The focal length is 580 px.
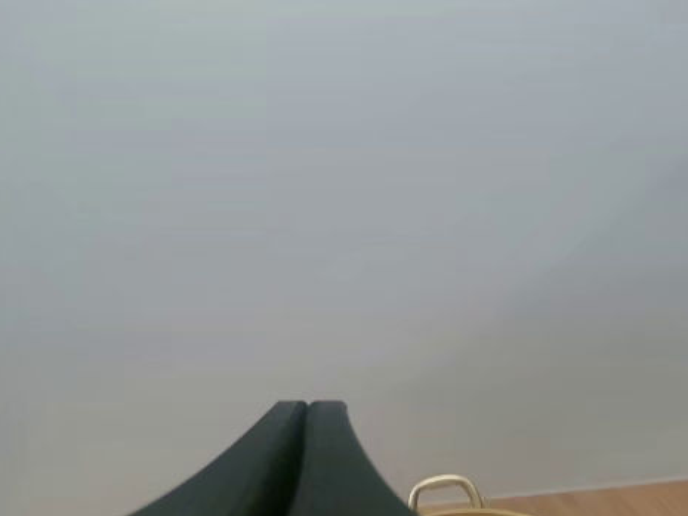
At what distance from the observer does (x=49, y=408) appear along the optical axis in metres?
0.49

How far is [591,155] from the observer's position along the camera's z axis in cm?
44.0

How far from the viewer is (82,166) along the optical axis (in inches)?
17.28

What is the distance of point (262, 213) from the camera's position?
45.1 centimetres

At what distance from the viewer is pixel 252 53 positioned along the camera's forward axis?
41.9 centimetres

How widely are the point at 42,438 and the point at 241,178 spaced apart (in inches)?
11.38

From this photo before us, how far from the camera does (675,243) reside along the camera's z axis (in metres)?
0.46

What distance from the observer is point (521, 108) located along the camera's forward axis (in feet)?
1.41

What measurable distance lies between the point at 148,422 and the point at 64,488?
0.10 m

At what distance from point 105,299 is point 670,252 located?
463 mm

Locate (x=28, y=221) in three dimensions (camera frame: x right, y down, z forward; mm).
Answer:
(-240, -28, 449)

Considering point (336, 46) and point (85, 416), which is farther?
point (85, 416)

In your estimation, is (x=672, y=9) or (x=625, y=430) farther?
(x=625, y=430)

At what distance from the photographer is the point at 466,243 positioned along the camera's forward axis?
45.8 centimetres

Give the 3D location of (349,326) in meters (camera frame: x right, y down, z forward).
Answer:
(0.005, 0.056, 0.476)

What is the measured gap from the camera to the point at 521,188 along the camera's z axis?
44.7cm

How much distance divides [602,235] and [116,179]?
38.3 cm

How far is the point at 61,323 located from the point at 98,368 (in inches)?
1.88

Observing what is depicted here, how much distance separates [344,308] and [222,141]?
6.32 inches

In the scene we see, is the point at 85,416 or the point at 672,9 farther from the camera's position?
the point at 85,416

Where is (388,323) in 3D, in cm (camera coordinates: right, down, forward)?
(3.7, 5.4, 47.6)
